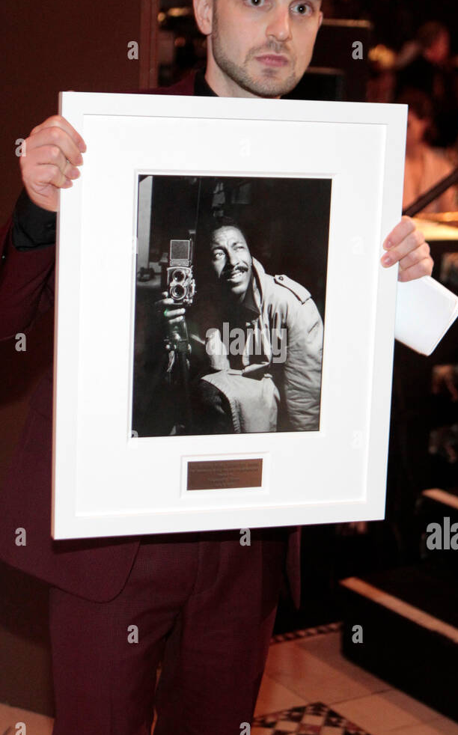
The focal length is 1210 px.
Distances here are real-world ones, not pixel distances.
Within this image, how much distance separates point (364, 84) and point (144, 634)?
2655 millimetres

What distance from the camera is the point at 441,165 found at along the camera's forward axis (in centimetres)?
682

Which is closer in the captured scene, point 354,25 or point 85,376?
point 85,376

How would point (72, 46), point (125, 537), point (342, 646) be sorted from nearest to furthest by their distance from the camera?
point (125, 537) < point (72, 46) < point (342, 646)

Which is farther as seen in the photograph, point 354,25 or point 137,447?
point 354,25

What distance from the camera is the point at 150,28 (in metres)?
2.84

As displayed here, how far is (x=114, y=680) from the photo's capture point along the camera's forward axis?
6.51 ft

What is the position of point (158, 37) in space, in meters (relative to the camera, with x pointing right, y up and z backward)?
(-0.17, 0.79, -2.92)

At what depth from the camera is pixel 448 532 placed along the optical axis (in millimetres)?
3892

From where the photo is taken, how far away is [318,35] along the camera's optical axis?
163 inches

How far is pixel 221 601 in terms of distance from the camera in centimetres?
204

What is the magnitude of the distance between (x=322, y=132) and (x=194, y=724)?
1.05m

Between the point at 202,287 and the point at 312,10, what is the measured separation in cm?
54

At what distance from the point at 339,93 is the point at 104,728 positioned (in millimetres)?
2627

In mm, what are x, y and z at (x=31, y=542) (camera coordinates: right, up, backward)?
(-313, -278, -1933)

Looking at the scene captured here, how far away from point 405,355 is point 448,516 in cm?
66

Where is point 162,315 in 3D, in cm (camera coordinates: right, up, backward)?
(-9, 7, -170)

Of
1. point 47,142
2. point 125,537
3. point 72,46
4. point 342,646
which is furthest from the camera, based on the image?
point 342,646

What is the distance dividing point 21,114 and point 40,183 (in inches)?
57.2

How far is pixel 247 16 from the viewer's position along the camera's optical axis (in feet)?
6.24

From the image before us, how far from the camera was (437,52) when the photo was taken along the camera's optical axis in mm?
8601

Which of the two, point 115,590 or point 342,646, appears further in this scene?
point 342,646

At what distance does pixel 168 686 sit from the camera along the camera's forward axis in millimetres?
2218
